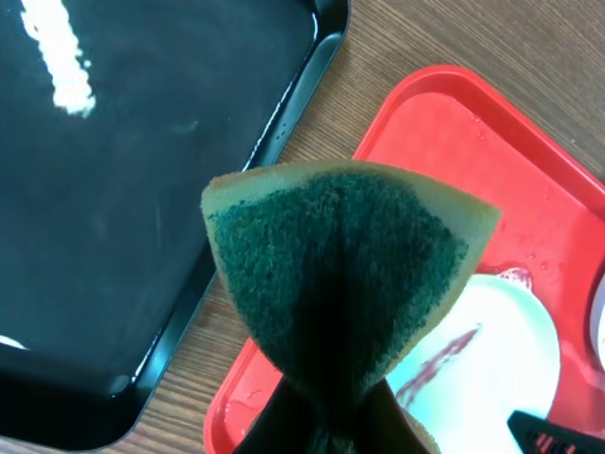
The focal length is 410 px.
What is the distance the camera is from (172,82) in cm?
22.3

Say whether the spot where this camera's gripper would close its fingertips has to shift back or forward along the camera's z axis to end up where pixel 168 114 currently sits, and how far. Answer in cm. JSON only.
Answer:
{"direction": "forward", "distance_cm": 13.1}

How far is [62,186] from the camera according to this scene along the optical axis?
22.3cm

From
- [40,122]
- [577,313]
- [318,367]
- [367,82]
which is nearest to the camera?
[318,367]

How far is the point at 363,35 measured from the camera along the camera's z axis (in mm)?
243

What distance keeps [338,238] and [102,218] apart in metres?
0.192

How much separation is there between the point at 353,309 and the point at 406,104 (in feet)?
0.688

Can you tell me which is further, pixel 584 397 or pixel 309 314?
pixel 584 397

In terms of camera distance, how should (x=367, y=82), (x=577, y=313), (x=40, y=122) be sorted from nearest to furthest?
(x=40, y=122) < (x=367, y=82) < (x=577, y=313)

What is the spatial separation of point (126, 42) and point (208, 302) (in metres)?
0.148

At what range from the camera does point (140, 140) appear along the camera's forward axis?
8.90 inches

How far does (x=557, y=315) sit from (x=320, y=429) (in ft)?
1.058

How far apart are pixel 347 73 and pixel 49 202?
0.179 meters

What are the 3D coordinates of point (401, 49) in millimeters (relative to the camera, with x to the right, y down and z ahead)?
(61, -110, 248)

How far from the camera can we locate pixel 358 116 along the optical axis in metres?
0.251

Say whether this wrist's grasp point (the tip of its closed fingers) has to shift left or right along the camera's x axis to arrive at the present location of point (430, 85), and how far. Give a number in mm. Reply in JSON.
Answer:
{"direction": "right", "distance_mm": 73}

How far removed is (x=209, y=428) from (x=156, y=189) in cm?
14.9

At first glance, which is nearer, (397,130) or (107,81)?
(107,81)

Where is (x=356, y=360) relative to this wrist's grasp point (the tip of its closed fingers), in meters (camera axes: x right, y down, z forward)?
(0.002, -0.011, -0.025)

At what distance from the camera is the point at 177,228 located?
238mm

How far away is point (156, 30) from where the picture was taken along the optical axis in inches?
8.56

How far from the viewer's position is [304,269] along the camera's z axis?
0.246 feet

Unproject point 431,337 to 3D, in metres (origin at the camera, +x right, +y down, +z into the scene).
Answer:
(0.093, 0.079, 0.287)

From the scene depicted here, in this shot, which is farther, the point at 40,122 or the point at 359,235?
the point at 40,122

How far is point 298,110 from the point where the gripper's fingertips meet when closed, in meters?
0.156

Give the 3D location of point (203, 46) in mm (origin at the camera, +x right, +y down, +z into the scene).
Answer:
(-52, -97, 223)

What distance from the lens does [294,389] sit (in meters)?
0.072
